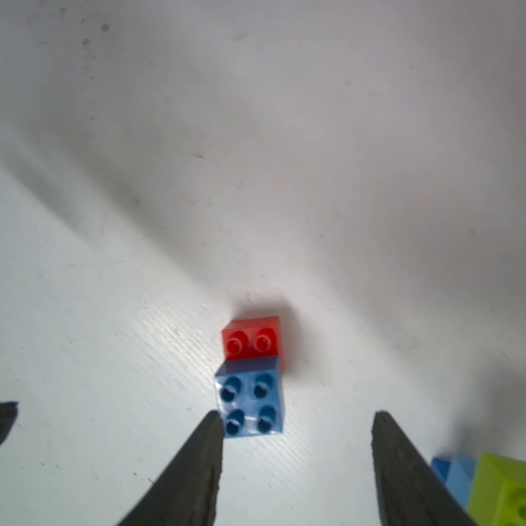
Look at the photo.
<question>Checking alignment with the lime green studded plastic brick at 517,495: does the arm go left or right?</question>
<answer>right</answer>
<question>pointing line of jaws within 2 cm of the dark blue plastic brick at 248,380</question>
<answer>no</answer>
<question>If we only count the gripper's forward direction, how far is the dark blue plastic brick at 248,380 from the fingertips in cm?</question>
<answer>4.4 cm</answer>
